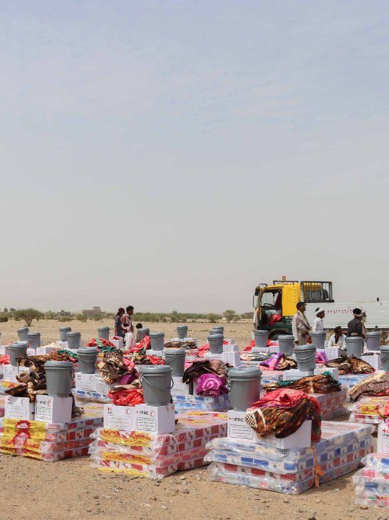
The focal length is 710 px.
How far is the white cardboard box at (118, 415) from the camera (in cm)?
753.5
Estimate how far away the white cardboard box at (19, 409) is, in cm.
839.8
